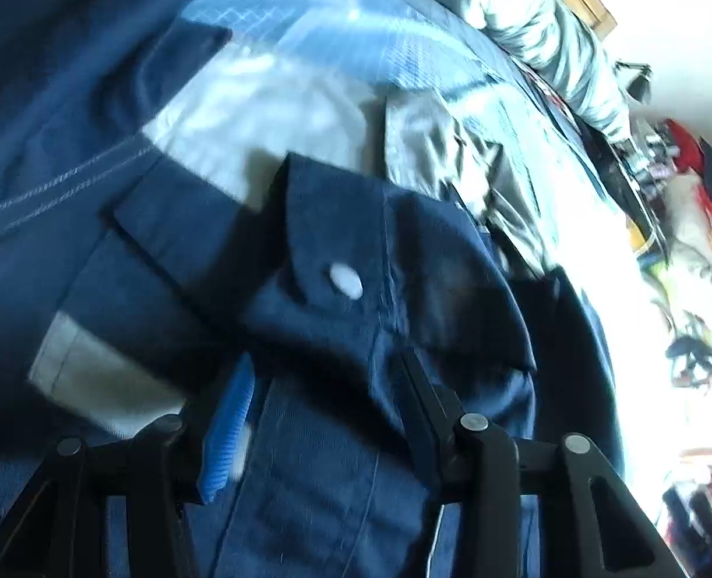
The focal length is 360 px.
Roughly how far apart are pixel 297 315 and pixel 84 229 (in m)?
0.09

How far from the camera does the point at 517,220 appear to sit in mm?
327

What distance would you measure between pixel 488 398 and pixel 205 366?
126 millimetres

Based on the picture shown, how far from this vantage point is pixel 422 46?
41.0cm

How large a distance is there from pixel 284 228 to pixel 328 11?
312 mm

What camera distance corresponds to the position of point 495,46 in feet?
2.76

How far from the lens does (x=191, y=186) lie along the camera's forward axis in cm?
13.8

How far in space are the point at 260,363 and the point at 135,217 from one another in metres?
0.07

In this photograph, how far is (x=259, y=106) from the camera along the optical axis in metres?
0.18

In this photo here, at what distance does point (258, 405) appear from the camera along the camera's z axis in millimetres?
122

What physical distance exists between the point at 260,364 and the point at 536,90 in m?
1.19

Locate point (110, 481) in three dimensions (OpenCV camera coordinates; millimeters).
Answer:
(-50, 42, 54)

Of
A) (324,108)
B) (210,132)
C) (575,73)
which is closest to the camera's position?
(210,132)

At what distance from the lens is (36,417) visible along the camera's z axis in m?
0.07

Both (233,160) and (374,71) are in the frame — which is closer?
(233,160)

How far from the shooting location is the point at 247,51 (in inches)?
7.71

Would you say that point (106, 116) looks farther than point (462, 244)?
No

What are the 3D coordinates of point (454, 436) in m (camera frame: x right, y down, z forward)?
(0.023, 0.034, 0.075)

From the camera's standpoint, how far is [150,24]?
0.397ft

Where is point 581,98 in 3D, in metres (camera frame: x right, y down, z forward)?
(0.838, -0.661, 0.967)

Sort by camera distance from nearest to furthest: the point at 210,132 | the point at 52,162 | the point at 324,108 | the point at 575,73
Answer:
the point at 52,162 < the point at 210,132 < the point at 324,108 < the point at 575,73

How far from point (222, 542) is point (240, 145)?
0.579ft
